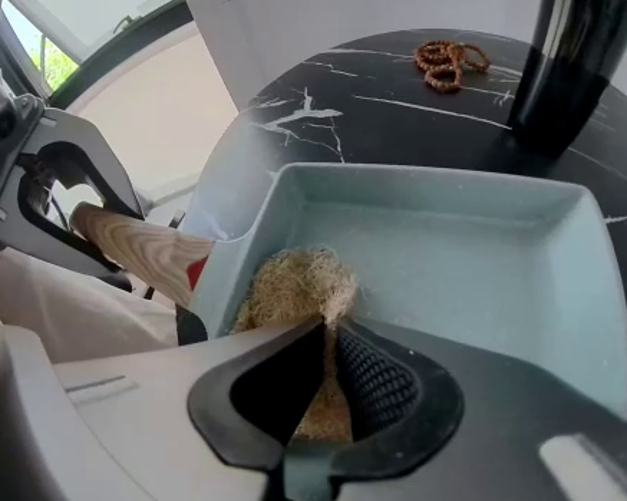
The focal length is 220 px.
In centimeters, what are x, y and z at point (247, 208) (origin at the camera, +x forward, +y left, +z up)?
(17.4, 5.5, 3.3)

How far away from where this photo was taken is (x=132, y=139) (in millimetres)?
860

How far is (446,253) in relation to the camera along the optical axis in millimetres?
118

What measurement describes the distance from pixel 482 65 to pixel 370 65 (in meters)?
0.167

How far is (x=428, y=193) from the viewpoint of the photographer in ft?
0.381

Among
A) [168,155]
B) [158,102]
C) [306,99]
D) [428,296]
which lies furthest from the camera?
[168,155]

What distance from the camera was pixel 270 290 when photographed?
0.128 metres

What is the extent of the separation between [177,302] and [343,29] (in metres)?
0.713

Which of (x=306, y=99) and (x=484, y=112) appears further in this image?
(x=306, y=99)

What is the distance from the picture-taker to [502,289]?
10.1 centimetres

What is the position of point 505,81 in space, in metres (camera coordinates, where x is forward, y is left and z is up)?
(0.171, -0.260, 0.218)

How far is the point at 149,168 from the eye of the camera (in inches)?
40.68

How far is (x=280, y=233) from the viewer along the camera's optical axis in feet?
0.436

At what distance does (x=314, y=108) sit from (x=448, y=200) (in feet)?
0.606

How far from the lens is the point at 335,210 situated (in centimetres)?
14.5

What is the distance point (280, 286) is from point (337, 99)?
0.217 meters

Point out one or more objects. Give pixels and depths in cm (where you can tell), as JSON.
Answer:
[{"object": "black bottle", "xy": [584, 6]}, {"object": "tan fibre scrubber", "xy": [291, 282], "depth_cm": 12.8}]

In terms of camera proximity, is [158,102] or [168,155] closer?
[158,102]
